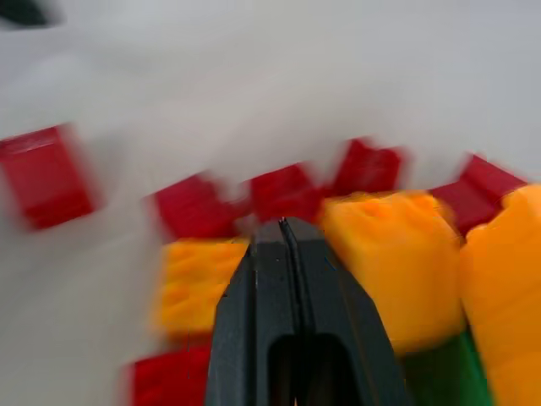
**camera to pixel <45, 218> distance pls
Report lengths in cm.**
14.3 centimeters or so.

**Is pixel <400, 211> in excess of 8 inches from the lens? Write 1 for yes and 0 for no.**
0

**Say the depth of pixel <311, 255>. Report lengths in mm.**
72 millimeters or so.

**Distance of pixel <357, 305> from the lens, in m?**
That's 0.062 meters.

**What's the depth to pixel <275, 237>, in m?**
It's 0.084 meters away.

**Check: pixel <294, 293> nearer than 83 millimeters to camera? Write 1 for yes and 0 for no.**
1

